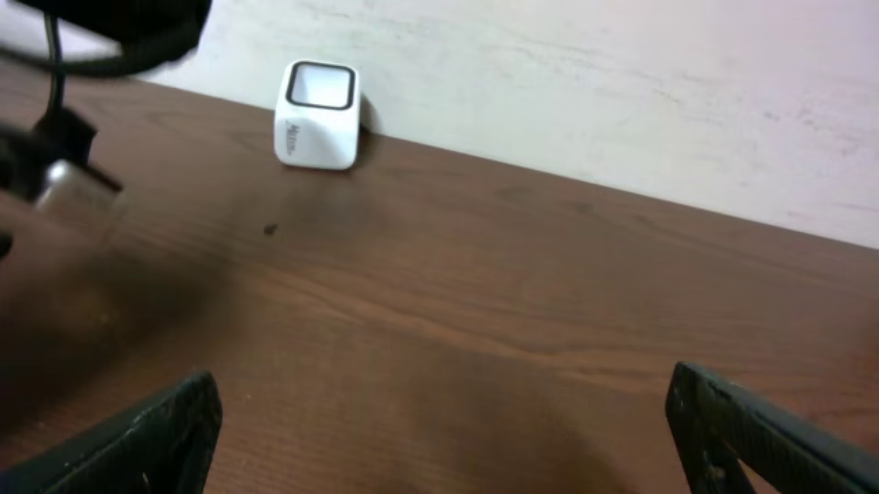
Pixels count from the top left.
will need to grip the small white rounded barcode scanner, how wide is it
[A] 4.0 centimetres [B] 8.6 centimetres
[B]
